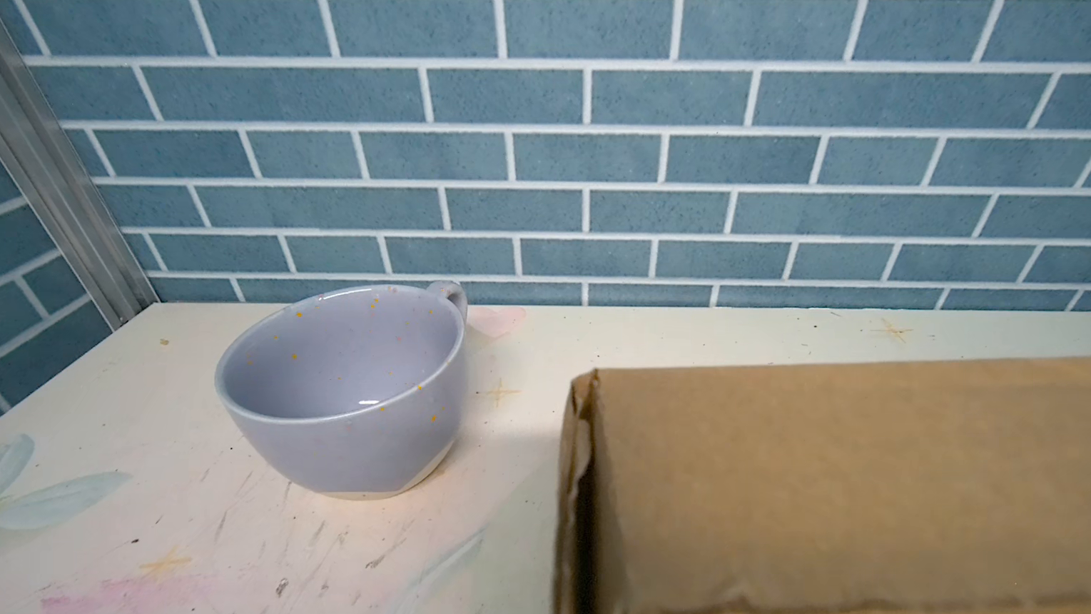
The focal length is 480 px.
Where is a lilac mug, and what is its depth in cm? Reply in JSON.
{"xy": [340, 383], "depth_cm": 31.1}
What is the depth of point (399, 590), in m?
0.236
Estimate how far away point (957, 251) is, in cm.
44.3
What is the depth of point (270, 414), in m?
0.264
